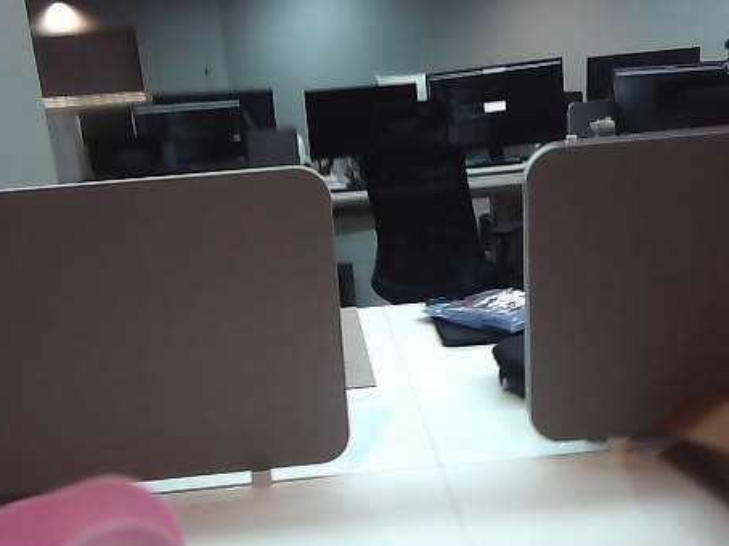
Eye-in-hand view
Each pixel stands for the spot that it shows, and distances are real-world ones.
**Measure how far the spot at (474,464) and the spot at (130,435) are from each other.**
I'd say 38.7 cm.

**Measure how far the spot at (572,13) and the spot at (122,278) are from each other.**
I'd say 520.3 cm.

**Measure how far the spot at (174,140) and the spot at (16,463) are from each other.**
I'd say 350.6 cm.

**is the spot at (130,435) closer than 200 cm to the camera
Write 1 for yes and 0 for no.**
1

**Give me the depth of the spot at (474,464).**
About 83.3 cm from the camera.

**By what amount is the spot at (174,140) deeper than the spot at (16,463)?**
It's 330.7 cm deeper.

